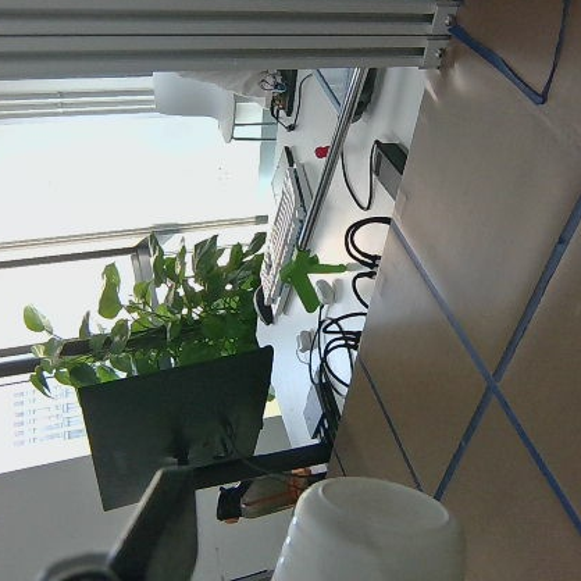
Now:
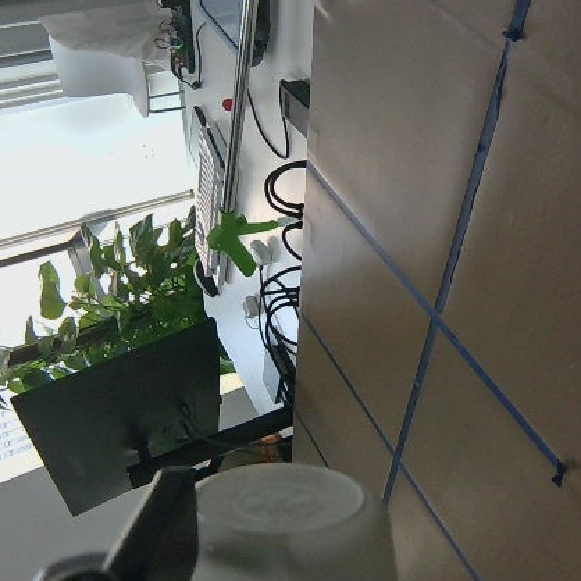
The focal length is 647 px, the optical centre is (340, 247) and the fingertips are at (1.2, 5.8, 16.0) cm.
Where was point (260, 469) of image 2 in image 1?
[363, 481]
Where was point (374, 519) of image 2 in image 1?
[455, 533]
